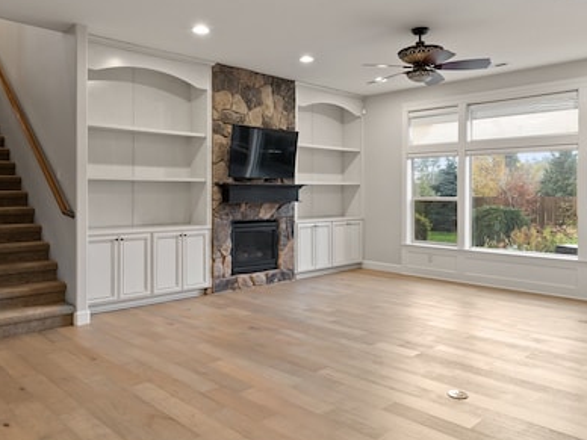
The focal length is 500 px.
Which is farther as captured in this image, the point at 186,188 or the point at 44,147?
the point at 186,188

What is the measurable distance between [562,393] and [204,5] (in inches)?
159

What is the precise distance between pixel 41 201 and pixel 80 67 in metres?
1.69

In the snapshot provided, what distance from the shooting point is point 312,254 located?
7.83 meters

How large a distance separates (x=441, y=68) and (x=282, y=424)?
3.64 meters

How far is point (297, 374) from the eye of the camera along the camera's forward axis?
3.67 metres

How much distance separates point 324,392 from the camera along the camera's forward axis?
132 inches

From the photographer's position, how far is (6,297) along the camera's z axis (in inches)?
180

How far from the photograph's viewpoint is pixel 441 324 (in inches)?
202

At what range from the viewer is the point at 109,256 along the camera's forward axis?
5.26 metres

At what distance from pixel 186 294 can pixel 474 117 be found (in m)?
4.80

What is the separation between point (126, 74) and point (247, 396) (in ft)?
14.0

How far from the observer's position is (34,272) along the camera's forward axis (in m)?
5.04

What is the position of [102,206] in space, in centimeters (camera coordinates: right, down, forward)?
(-227, -17, 567)

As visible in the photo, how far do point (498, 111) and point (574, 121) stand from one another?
0.96 meters

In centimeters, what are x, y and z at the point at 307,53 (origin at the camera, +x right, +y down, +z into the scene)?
(16, -201, 590)

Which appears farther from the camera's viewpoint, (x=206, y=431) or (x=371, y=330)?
(x=371, y=330)

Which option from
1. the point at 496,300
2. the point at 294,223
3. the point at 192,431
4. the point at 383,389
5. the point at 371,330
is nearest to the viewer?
the point at 192,431

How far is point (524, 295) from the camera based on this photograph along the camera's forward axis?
6677 millimetres

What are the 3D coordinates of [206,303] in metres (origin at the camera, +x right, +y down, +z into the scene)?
(-1.05, 0.99, 5.90)

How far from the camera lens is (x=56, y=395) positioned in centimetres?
316

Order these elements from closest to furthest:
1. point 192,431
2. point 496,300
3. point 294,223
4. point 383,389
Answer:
point 192,431 < point 383,389 < point 496,300 < point 294,223
